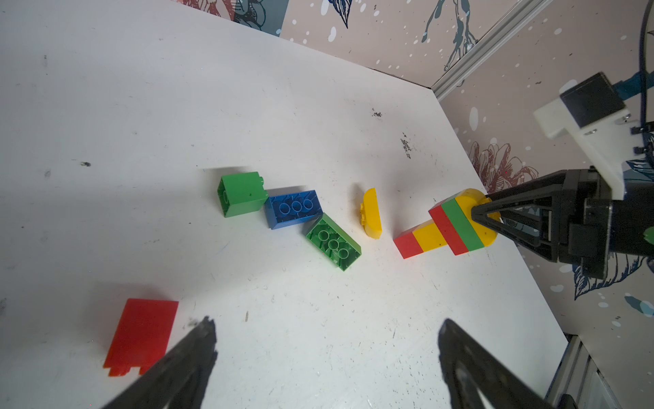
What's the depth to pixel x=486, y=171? 0.683 m.
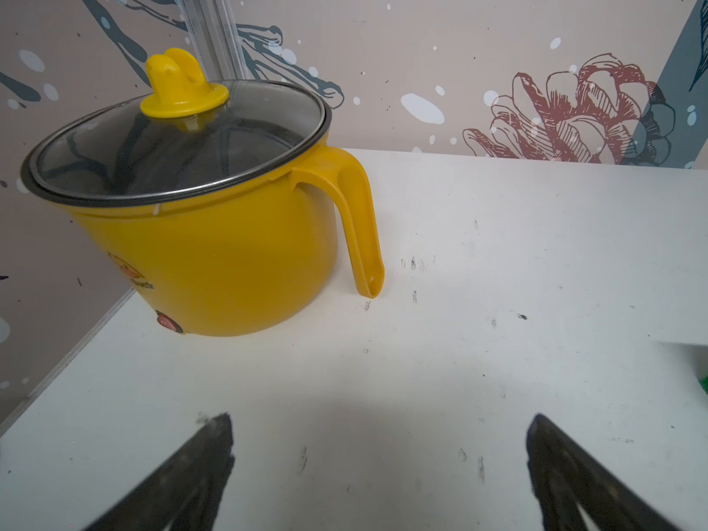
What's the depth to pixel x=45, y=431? 0.198 m.
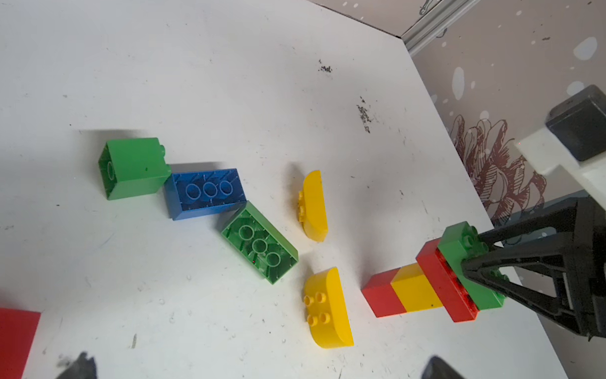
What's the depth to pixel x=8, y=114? 0.207 m.
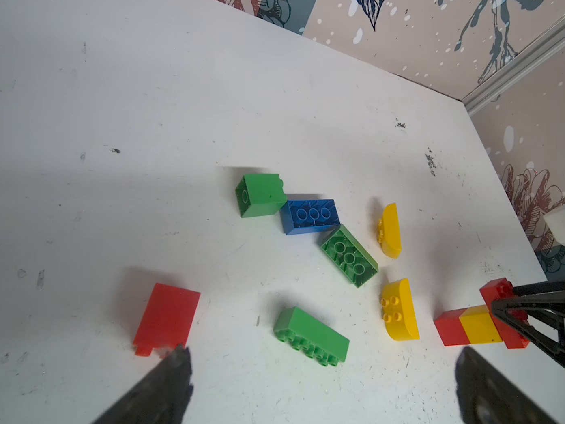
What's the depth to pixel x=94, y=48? 0.298 m.
